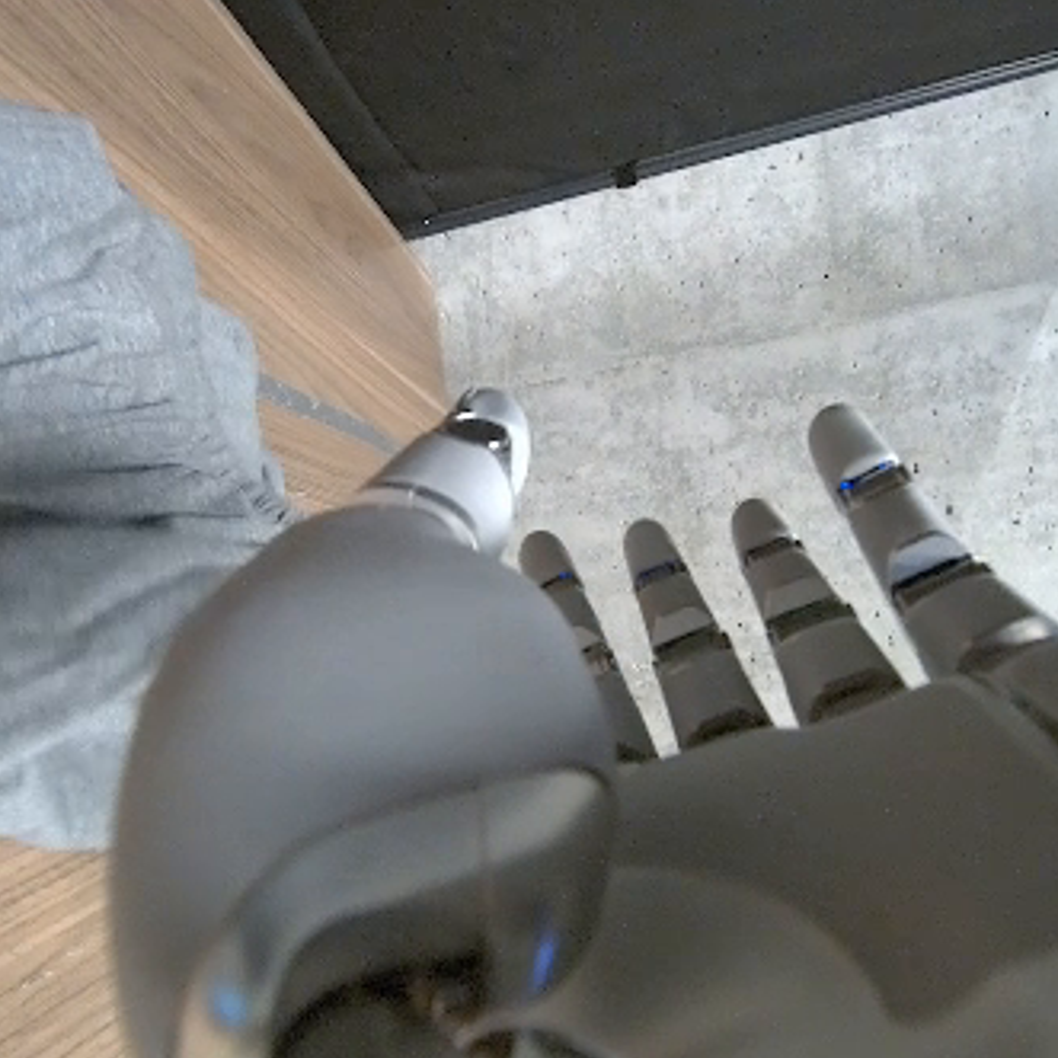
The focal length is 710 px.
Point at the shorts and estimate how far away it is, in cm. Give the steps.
Location: (20, 503)
Edge pixels: (22, 840), (59, 116)
Apparent span = √((59 - 22)² + (840 - 116)²) = 725 px
Actual span ≈ 27.8 cm
Depth = focal length · actual span / apparent span = 710 · 27.8 / 725 = 27.2 cm
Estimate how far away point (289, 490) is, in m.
0.499
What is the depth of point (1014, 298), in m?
0.845
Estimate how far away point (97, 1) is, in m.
0.375
